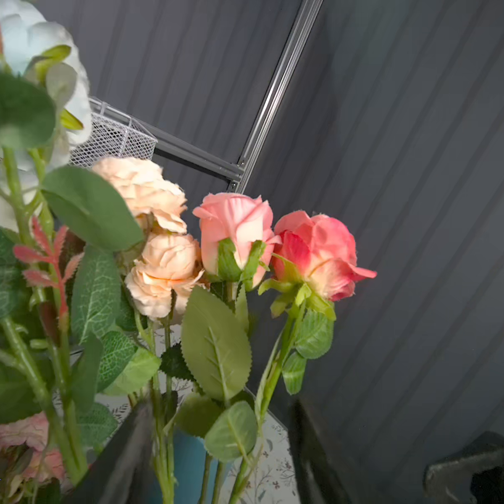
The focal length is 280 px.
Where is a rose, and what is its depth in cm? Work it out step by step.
Position in the image: (317, 245)
Opposite edges: (311, 287), (338, 220)
Apparent span = √((338 − 311)² + (287 − 220)²) = 72 px
True span ≈ 4.9 cm
Depth = focal length × true span / apparent span = 280 × 4.9 / 72 = 19.1 cm
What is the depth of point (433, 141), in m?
0.547
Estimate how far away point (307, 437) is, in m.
0.077
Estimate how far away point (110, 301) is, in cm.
12.8
